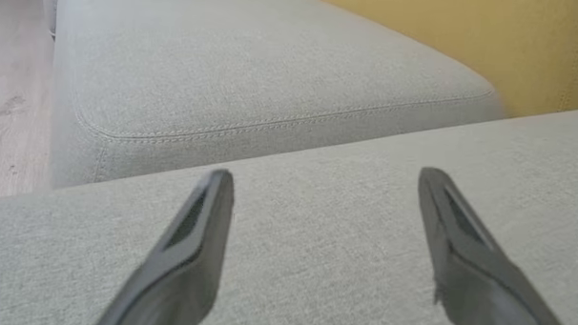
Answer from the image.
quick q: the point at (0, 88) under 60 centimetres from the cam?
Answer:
No
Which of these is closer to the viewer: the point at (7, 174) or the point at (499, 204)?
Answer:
The point at (499, 204)
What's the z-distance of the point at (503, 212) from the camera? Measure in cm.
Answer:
Approx. 26 centimetres
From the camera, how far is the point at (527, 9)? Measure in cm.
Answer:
Approx. 62 centimetres
